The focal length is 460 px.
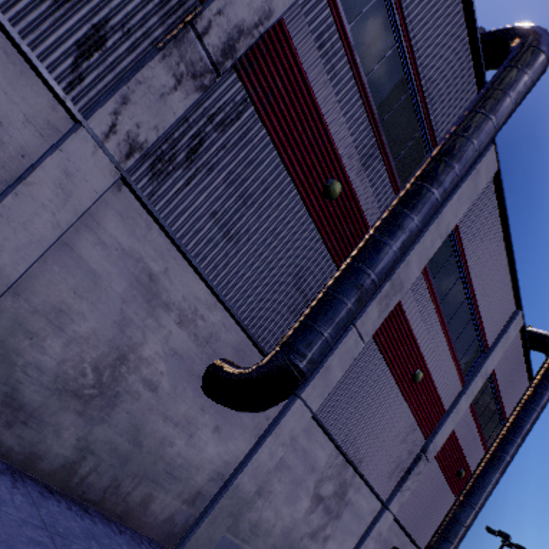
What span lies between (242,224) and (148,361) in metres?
3.44

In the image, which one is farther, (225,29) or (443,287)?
(443,287)

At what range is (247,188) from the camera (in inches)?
382

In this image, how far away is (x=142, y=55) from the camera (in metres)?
7.82

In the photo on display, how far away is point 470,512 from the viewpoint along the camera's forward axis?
17.7m

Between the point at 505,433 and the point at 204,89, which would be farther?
the point at 505,433

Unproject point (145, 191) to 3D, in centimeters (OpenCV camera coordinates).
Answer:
(-229, -141, 820)

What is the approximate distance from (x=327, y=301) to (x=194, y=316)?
2767 millimetres

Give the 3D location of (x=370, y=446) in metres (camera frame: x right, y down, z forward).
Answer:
(3.20, 5.82, 15.04)

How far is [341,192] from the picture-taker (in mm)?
11640

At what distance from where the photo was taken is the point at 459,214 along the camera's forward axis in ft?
49.5

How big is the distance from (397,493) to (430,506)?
4036 millimetres

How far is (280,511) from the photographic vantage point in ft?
41.1

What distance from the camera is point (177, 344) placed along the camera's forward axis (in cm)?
917

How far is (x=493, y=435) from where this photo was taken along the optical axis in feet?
74.3

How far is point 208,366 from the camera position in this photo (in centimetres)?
980

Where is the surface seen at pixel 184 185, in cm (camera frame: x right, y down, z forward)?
(-170, -159, 871)

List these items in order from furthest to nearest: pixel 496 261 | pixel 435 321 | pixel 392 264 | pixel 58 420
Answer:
pixel 496 261 > pixel 435 321 > pixel 392 264 > pixel 58 420

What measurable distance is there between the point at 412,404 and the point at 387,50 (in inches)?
431

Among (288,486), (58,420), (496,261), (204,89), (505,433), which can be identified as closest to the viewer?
(58,420)

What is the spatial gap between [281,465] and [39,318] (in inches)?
309

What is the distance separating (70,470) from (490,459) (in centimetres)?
1713

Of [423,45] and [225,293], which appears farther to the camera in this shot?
[423,45]
